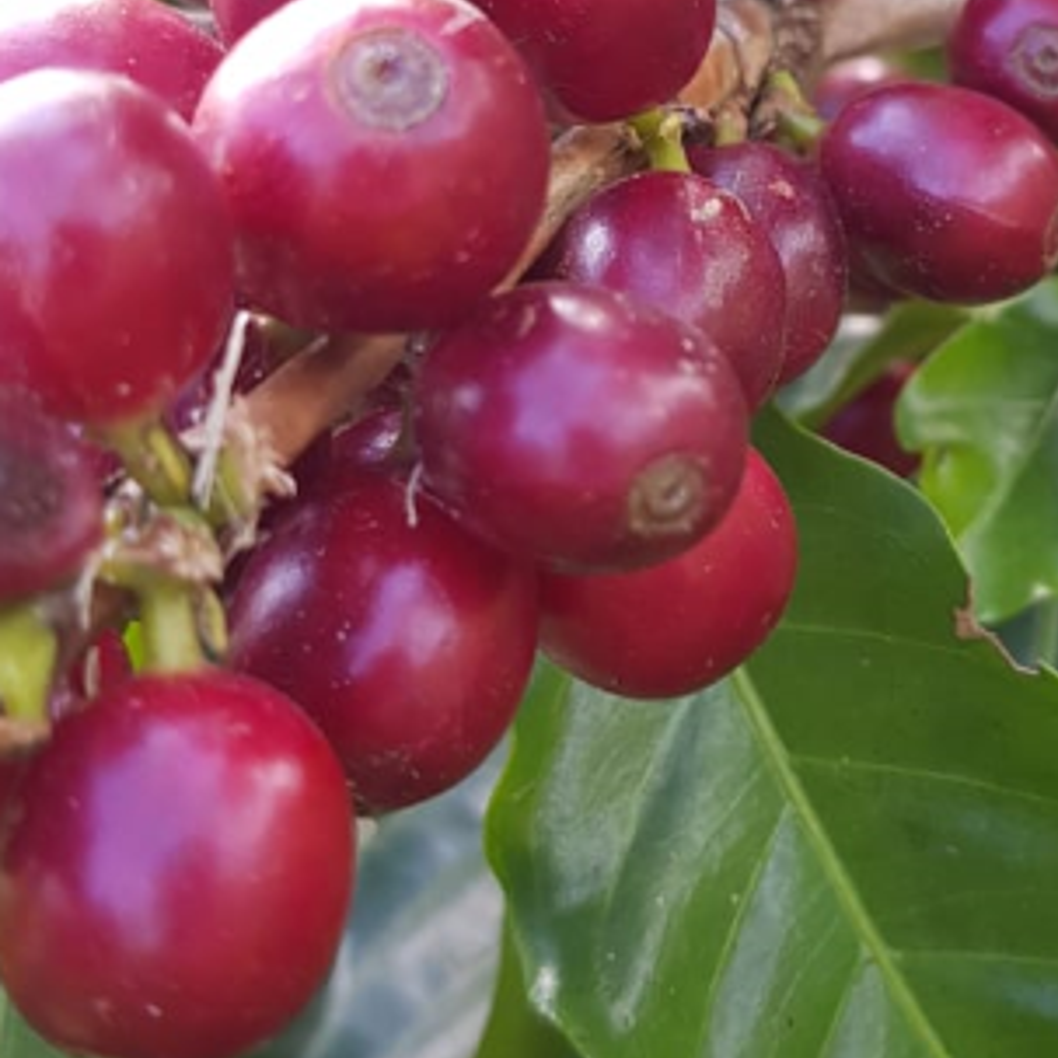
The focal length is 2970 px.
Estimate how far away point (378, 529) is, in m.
0.130
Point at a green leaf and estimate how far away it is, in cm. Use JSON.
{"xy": [1028, 438], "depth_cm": 19.4}
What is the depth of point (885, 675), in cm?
16.8
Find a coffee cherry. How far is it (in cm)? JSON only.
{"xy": [375, 158], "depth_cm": 12.2}
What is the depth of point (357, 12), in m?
0.123
